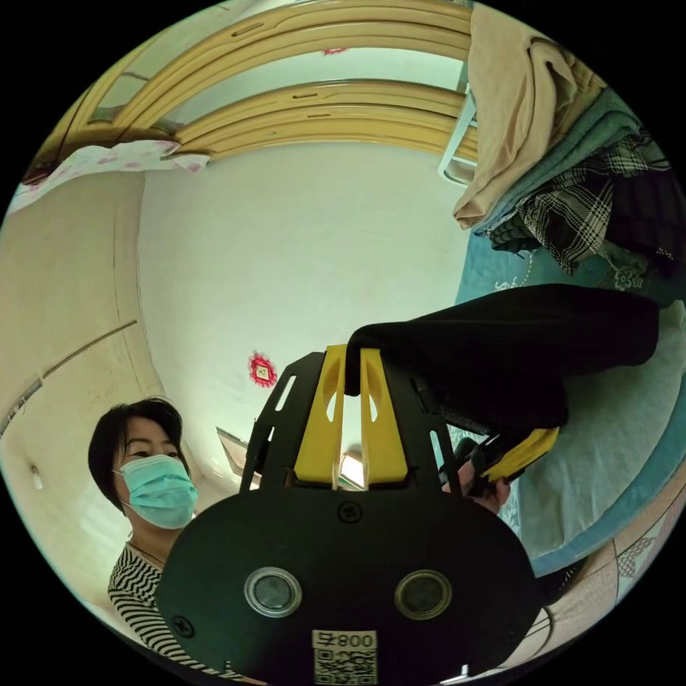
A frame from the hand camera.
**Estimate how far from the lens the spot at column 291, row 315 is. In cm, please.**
99.8 centimeters from the camera.

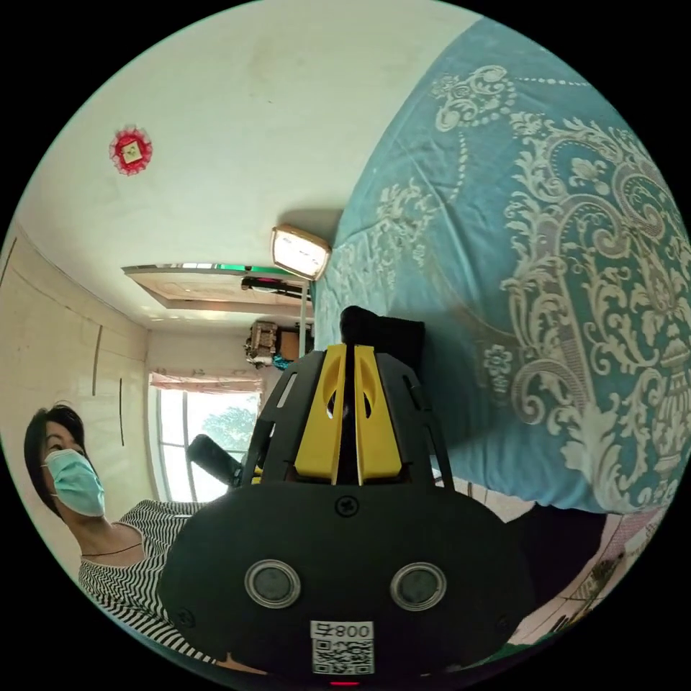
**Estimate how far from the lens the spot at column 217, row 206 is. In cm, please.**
89.9 centimeters from the camera.

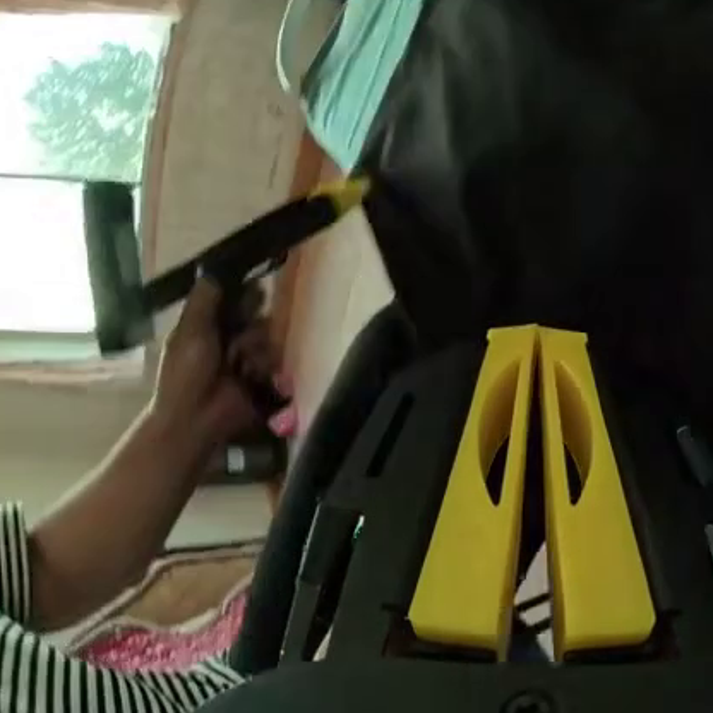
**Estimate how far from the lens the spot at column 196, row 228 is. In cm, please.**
366.8 centimeters from the camera.

